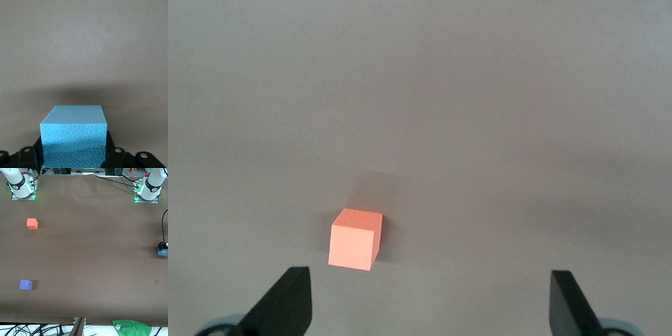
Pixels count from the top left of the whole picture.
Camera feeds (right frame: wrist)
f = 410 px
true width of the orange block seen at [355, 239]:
2.7 in
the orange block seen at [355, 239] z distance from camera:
22.3 in
